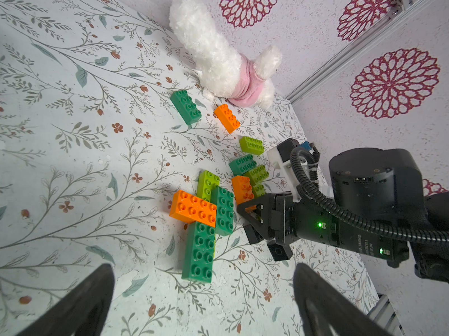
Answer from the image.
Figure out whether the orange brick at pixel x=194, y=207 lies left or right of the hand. left
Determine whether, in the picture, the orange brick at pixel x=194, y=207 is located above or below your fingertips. above
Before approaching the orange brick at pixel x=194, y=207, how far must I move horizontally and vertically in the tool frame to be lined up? 1.7 cm left, 7.5 cm down
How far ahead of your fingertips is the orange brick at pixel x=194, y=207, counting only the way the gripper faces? about 14.3 cm
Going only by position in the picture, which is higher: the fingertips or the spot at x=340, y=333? the fingertips
